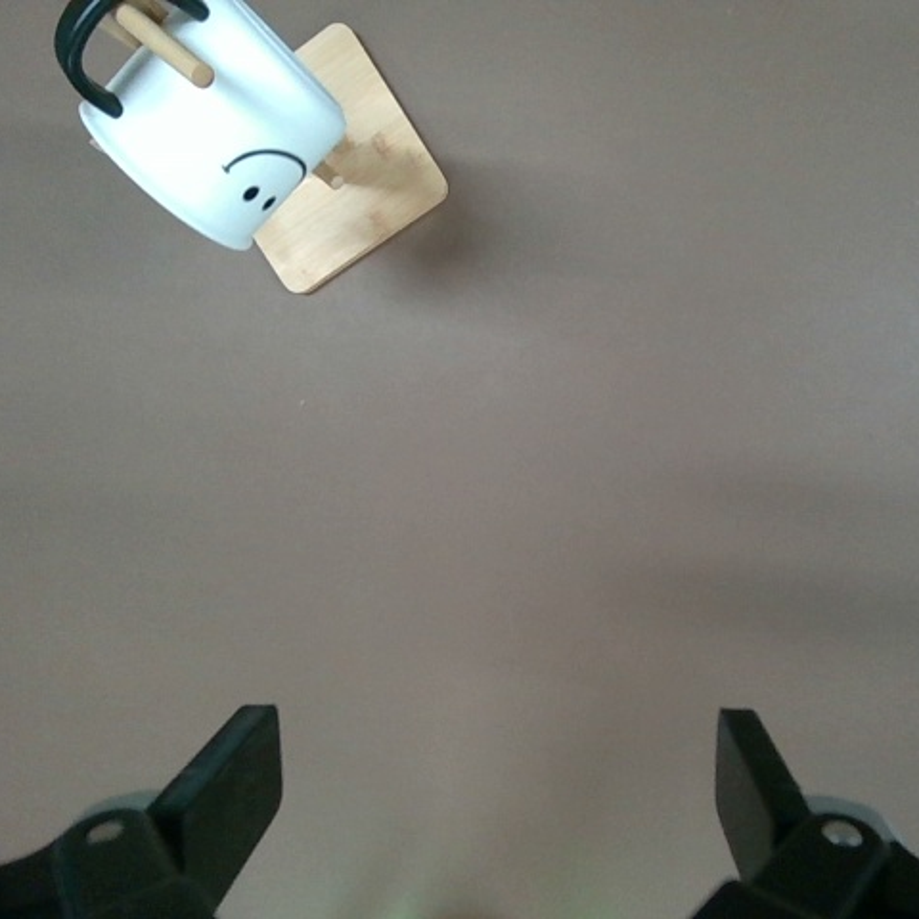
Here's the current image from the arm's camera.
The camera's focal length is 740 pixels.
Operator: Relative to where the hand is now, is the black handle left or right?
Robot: Left.
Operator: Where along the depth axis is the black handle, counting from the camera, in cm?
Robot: 29.7cm.
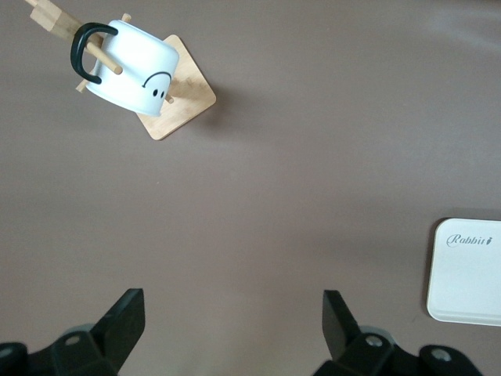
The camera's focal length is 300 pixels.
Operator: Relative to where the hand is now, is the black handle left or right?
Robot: Left.
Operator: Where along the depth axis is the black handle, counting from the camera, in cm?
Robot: 31.6cm.
